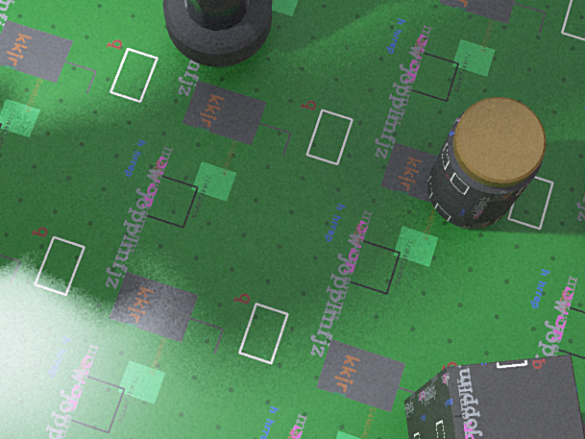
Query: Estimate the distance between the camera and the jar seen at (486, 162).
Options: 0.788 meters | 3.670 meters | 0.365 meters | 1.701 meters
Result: 0.788 meters
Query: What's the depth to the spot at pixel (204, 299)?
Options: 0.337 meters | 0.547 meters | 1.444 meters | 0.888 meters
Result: 0.888 meters
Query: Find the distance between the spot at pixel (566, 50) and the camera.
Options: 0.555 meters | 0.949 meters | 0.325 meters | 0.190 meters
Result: 0.949 meters
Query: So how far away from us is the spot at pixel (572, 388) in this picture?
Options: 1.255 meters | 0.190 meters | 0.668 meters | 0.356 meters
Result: 0.668 meters
